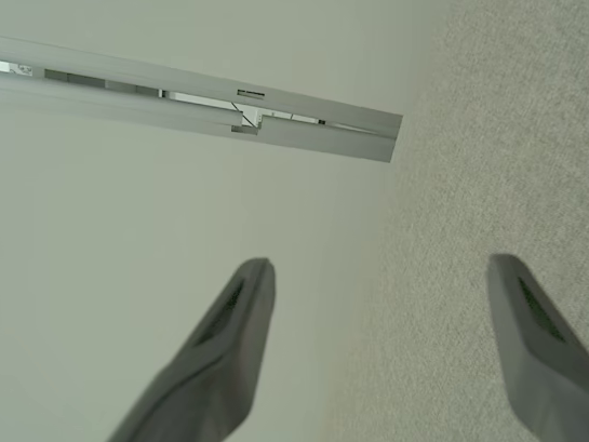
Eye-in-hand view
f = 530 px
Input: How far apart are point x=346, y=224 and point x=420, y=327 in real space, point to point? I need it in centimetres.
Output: 53.9
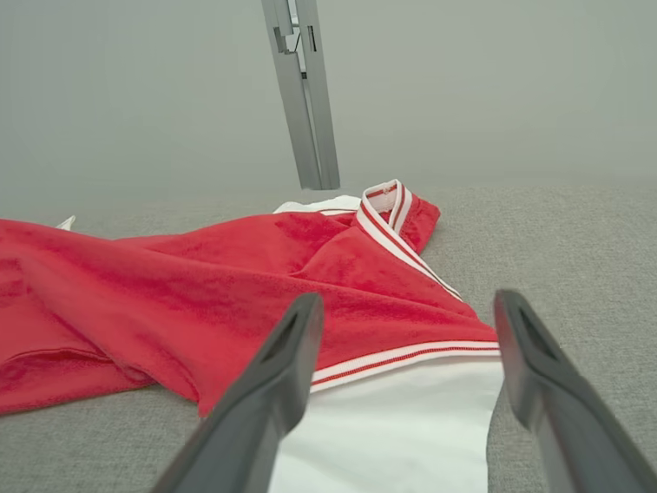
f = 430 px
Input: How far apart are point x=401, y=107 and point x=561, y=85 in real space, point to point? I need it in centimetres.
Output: 25.8
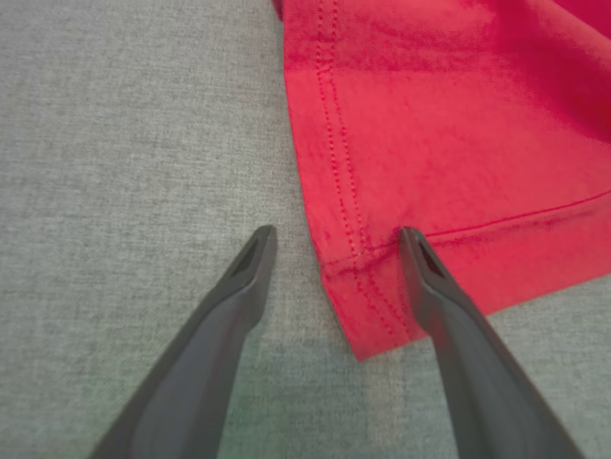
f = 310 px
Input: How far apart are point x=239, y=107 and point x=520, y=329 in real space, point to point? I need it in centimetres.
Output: 13.2
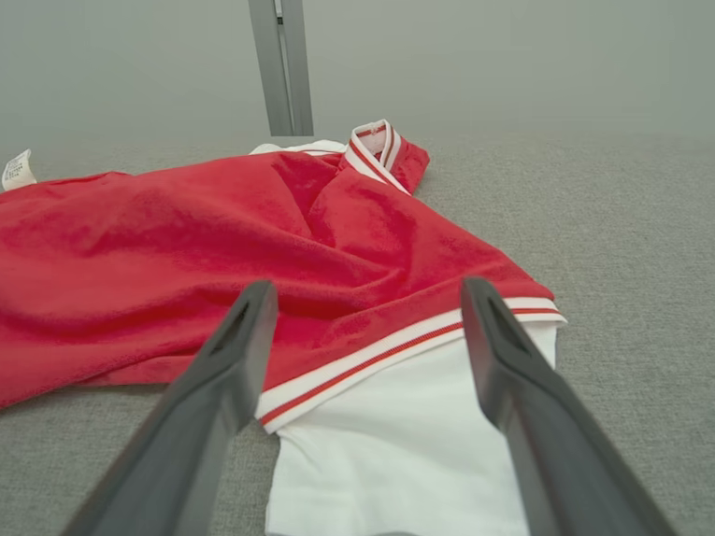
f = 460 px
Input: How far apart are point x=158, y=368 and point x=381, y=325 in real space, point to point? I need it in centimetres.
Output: 10.9
